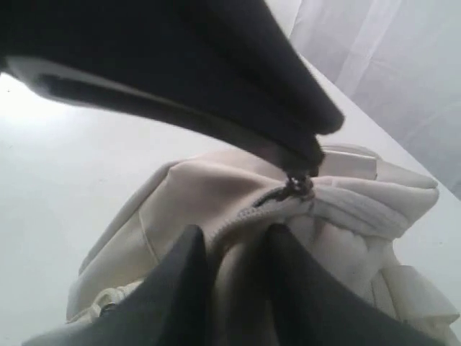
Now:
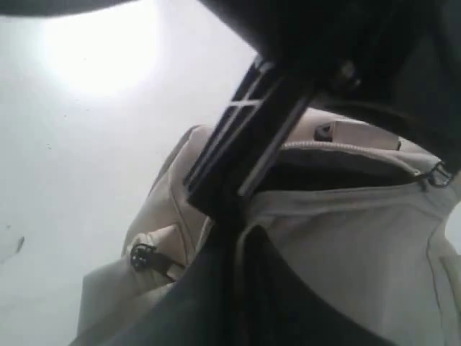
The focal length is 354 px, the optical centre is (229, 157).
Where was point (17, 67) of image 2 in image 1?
out of view
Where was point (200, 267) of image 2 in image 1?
on the gripper
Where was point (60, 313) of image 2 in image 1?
out of view
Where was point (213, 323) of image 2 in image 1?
on the gripper
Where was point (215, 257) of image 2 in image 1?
on the gripper
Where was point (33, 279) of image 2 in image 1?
out of view
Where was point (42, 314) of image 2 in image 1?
out of view
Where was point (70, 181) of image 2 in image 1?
out of view
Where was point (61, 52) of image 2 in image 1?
out of view
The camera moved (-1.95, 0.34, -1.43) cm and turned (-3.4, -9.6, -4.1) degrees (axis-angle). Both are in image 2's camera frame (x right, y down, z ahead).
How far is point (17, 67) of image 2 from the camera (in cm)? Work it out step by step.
Match in image 1: out of view, so can't triangulate
Depth by eye ≈ 51.6 cm
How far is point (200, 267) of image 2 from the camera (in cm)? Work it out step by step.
Match in image 1: it moves with the camera, so can't triangulate
Depth by eye ≈ 8.9 cm
